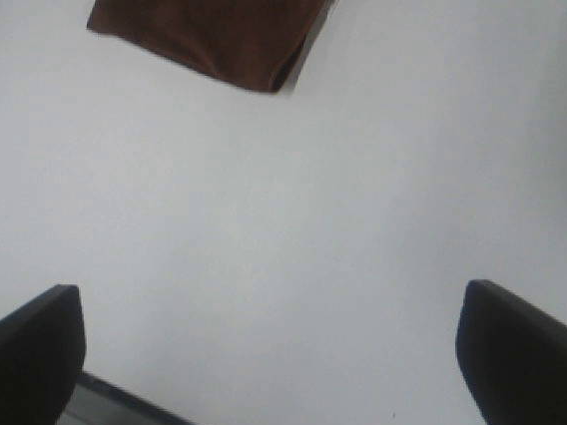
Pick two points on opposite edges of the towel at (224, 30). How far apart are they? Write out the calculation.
Real size ≈ 18.1 cm
Opposite edges: (91, 30), (320, 30)
Size in the image = 320 − 91 = 229 px
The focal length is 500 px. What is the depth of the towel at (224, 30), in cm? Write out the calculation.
Distance = focal length × real size ÷ size in the image = 500 × 18.1 ÷ 229 = 39.5 cm
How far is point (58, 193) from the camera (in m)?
0.413
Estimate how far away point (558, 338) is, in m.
0.090
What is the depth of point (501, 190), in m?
0.336
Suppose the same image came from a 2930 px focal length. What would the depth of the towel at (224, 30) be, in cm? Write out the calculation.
Distance = focal length × real size ÷ size in the image = 2930 × 18.1 ÷ 229 = 231.6 cm
